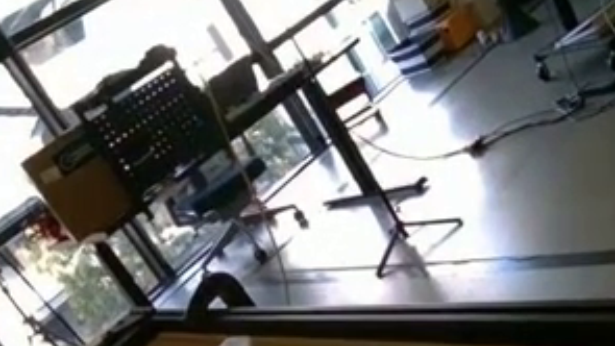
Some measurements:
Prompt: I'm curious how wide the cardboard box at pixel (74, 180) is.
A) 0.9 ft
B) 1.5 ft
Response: A) 0.9 ft

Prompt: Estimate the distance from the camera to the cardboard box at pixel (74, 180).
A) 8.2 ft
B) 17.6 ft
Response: A) 8.2 ft

